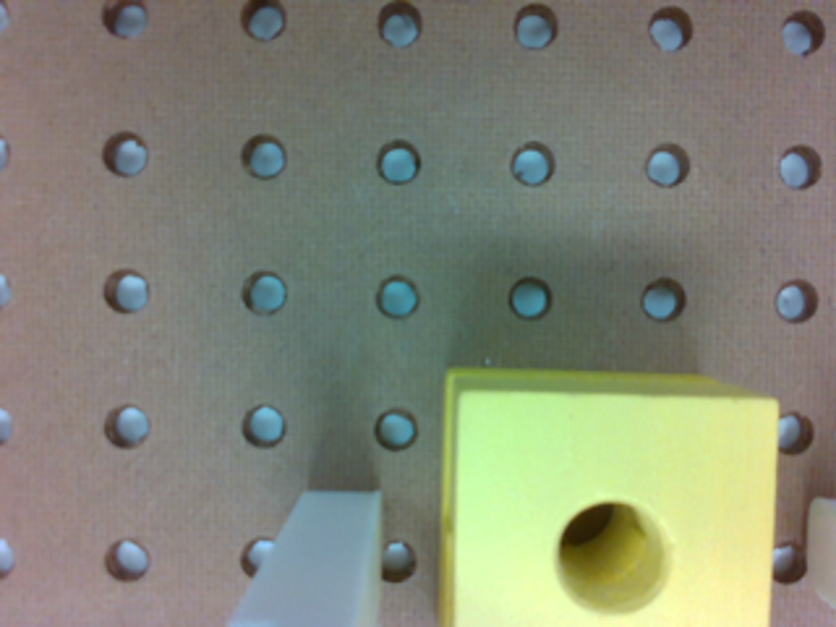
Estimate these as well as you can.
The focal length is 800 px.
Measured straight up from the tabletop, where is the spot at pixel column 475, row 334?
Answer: Relative to the tabletop, the height of the spot at pixel column 475, row 334 is 0 inches.
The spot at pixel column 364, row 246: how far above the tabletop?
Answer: Measured up from the tabletop, the spot at pixel column 364, row 246 is at 0 inches.
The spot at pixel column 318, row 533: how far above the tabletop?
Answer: Measured up from the tabletop, the spot at pixel column 318, row 533 is at 1 inch.
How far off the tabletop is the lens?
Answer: The camera is 6 inches above the tabletop.
